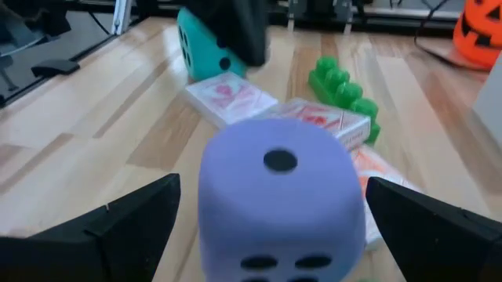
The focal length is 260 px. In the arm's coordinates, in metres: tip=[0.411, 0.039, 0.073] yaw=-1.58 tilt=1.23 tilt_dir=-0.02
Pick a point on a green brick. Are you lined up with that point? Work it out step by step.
Green brick: at (343, 95)
Going straight down, the gripper lands at: (275, 193)
Gap right in the picture ≈ 0.086 m
Gap up in the picture ≈ 0.159 m
Picture right, in the arm's axes = (cos(yaw), sin(yaw)) = (cos(-1.58), sin(-1.58)) = (-0.009, -1.000)
Picture up, in the arm's axes = (-sin(yaw), cos(yaw)) = (1.000, -0.009)
Move = gap right · picture right + gap up · picture up = 0.086 · (-0.009, -1.000) + 0.159 · (1.000, -0.009) = (0.158, -0.087) m
New position = tip + move = (0.411, 0.039) + (0.158, -0.087) = (0.569, -0.048) m
Length of the move = √(0.158² + (-0.087)²) = 0.180 m
Lined up (within 0.02 m)? 0.180 ≥ 0.02, so no
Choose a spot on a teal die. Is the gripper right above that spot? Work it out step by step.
Teal die: at (199, 41)
Going straight down, the gripper lands at: (275, 193)
Gap right in the picture ≈ -0.071 m
Gap up in the picture ≈ 0.232 m
Picture right, in the arm's axes = (cos(yaw), sin(yaw)) = (cos(-1.58), sin(-1.58)) = (-0.009, -1.000)
Picture up, in the arm's axes = (-sin(yaw), cos(yaw)) = (1.000, -0.009)
Move = gap right · picture right + gap up · picture up = -0.071 · (-0.009, -1.000) + 0.232 · (1.000, -0.009) = (0.233, 0.069) m
New position = tip + move = (0.411, 0.039) + (0.233, 0.069) = (0.644, 0.108) m
Length of the move = √(0.233² + 0.069²) = 0.243 m
Lined up (within 0.02 m)? 0.243 ≥ 0.02, so no
